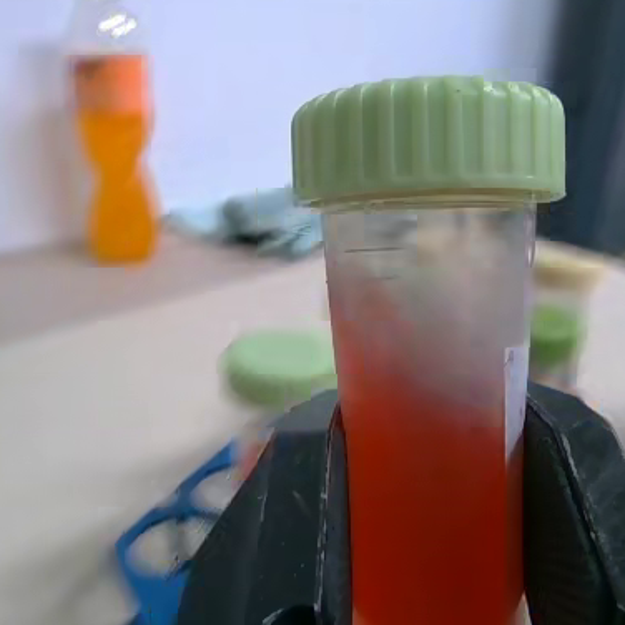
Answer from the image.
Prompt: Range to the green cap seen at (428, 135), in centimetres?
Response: About 7.0 cm

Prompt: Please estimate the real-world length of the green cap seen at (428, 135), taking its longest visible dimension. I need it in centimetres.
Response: About 3.3 cm

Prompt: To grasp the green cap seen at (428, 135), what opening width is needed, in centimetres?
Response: About 1.3 cm

